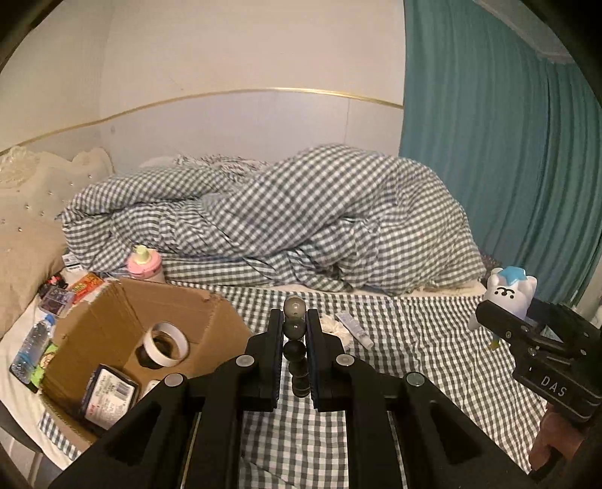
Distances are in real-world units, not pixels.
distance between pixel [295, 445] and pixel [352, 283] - 377 millimeters.
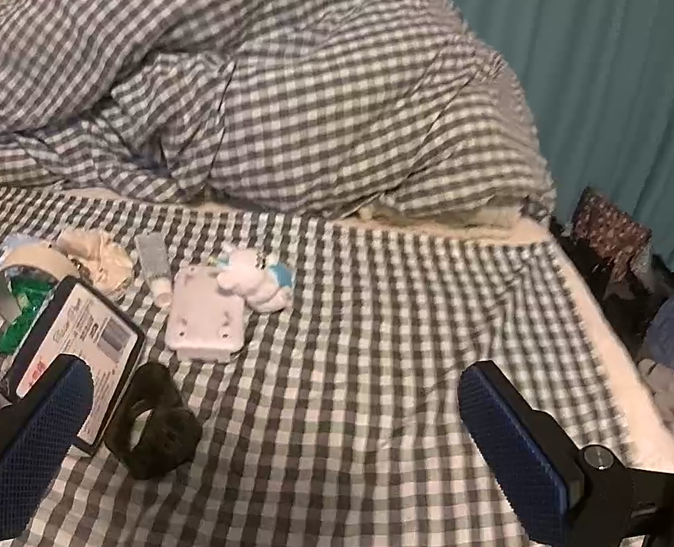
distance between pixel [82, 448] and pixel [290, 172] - 336 millimeters.
